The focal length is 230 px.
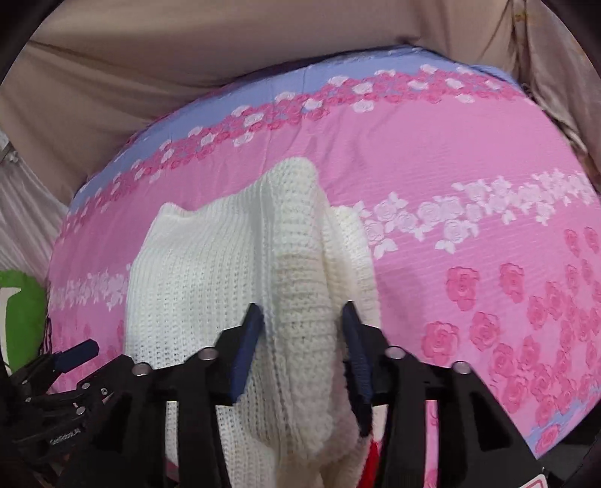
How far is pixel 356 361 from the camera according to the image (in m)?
0.081

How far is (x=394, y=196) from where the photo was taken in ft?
0.688

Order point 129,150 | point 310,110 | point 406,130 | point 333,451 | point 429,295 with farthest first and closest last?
point 129,150 → point 310,110 → point 406,130 → point 429,295 → point 333,451

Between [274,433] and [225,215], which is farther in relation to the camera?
[225,215]

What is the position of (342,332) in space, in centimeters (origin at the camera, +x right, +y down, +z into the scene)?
(2.0, 4.0, 11.1)

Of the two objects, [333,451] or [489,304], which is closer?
[333,451]

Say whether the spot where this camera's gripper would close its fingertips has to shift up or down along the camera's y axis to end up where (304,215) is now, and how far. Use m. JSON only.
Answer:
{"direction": "up", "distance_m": 0.058}

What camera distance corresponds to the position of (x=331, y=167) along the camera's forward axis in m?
0.246

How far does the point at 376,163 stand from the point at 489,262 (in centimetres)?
15.6

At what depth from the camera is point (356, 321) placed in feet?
0.335

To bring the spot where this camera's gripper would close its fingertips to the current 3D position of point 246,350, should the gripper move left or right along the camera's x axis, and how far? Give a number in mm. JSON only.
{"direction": "left", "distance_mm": 24}

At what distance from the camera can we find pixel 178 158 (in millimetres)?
359

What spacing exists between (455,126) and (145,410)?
387 millimetres

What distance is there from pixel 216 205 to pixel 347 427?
21.1 cm

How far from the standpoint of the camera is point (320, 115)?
29.7 centimetres

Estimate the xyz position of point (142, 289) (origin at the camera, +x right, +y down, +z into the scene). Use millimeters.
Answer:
(-128, 30, 154)

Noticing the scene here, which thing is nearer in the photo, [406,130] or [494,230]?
[494,230]

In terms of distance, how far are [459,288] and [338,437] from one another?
147 millimetres

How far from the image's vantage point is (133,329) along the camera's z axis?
14.0 centimetres

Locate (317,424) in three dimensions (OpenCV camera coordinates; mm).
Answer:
(7, 82, 88)

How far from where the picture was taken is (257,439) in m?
0.100

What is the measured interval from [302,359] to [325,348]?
1.3 centimetres

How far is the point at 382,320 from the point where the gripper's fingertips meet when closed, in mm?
74

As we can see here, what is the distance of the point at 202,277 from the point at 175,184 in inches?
9.84

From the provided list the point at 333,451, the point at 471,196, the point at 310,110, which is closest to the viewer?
the point at 333,451

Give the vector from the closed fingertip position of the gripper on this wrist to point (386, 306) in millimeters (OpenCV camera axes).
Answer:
(65, 6, 42)

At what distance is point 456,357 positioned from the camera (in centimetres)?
13.8
